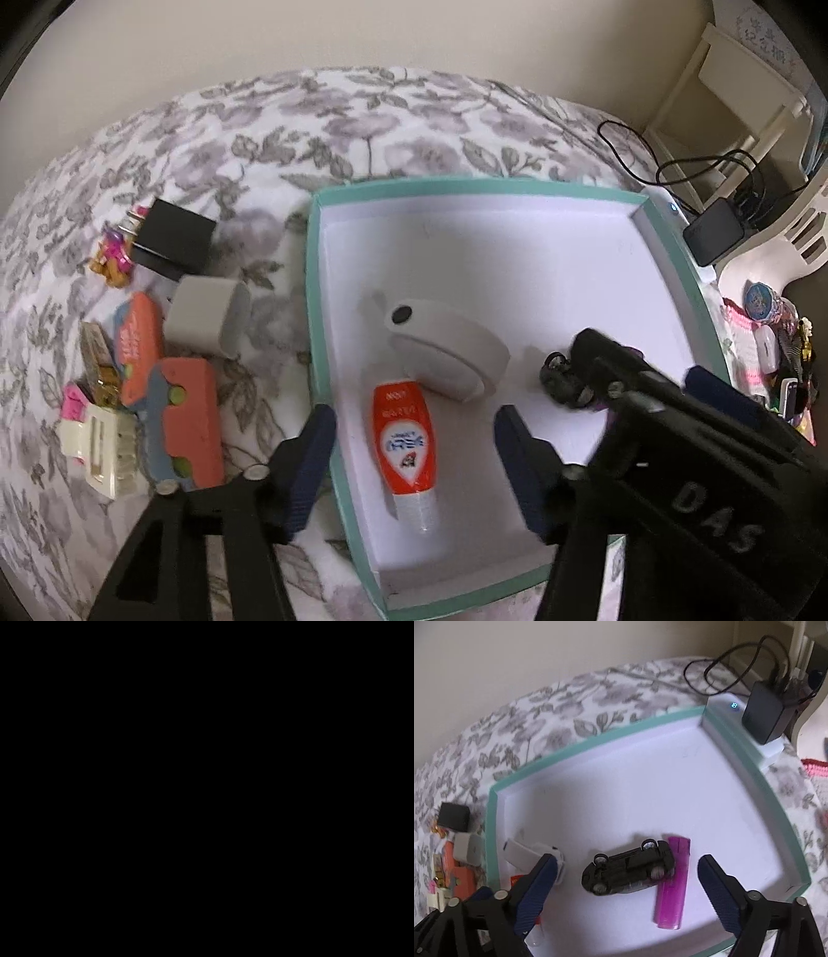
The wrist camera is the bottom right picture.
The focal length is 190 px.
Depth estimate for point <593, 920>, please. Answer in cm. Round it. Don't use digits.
fourteen centimetres
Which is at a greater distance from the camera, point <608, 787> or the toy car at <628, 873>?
point <608, 787>
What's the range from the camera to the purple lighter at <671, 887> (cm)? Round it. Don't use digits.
thirteen centimetres
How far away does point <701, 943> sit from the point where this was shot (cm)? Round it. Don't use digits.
eleven centimetres
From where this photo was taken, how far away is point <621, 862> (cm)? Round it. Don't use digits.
thirteen centimetres
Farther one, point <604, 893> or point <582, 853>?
point <582, 853>
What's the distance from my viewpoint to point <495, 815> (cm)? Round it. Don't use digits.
nineteen centimetres
